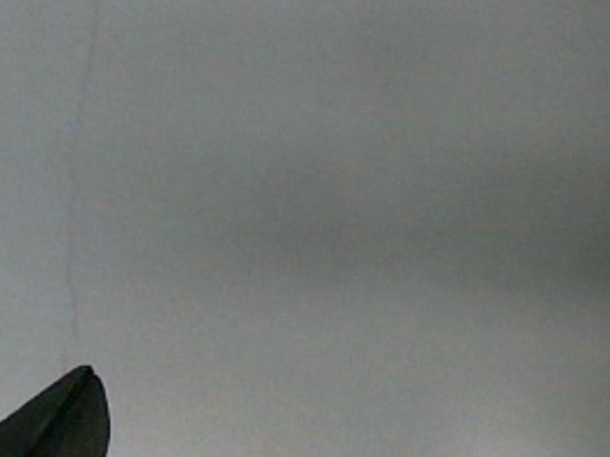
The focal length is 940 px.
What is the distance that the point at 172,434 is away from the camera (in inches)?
15.73

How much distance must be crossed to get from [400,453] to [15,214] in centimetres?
19.6

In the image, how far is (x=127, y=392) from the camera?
404 mm

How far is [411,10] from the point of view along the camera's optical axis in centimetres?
41.8

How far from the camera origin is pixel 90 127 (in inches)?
16.67

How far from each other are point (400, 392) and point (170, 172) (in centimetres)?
13.8

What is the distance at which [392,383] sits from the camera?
394 millimetres

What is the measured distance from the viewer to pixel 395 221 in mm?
404

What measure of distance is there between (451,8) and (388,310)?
13.8cm

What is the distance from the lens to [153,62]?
425 millimetres

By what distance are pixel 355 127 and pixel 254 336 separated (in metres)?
0.101

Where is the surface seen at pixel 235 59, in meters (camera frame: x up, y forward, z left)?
(0.075, 0.422, 0.030)

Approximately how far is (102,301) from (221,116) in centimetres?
9.6

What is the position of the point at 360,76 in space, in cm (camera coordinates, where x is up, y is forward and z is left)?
(6.8, 41.6, -2.5)

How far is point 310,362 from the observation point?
39.9 centimetres

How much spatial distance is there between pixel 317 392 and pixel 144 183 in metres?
0.118

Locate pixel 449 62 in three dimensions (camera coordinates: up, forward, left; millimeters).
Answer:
(74, 413, -64)

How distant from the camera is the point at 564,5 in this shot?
0.411 metres
